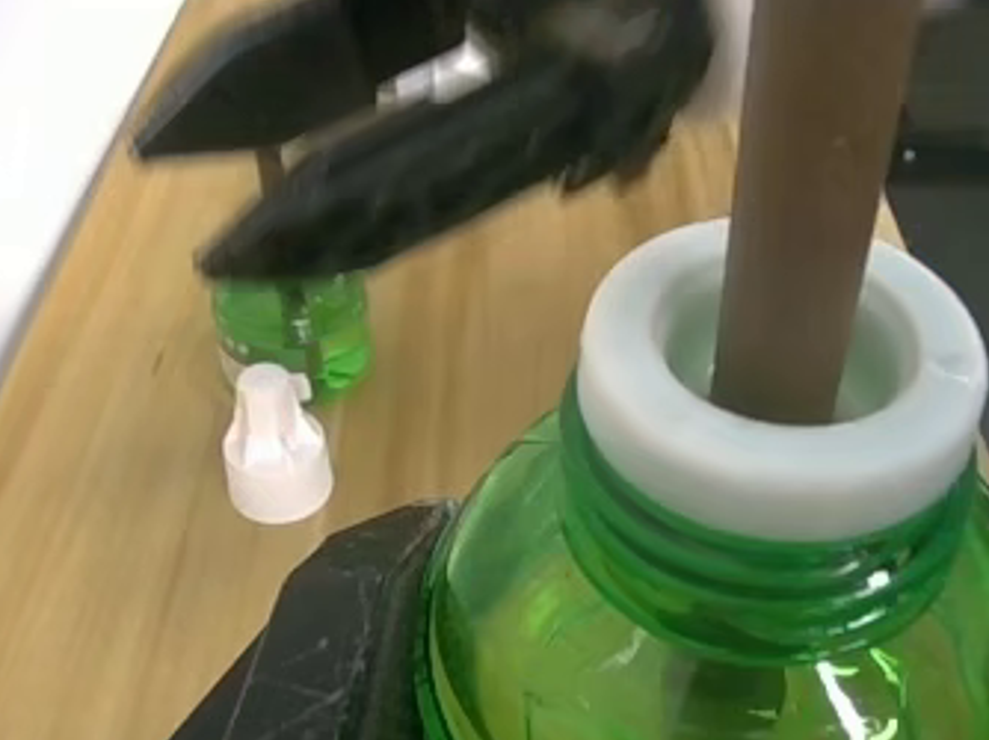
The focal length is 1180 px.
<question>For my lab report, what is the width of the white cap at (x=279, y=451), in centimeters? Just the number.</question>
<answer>2.4</answer>
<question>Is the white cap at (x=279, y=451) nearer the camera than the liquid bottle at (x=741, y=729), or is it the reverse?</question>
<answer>liquid bottle</answer>
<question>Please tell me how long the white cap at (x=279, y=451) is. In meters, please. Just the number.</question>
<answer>0.040</answer>
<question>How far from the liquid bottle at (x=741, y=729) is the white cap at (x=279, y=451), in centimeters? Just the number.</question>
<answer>23.8</answer>
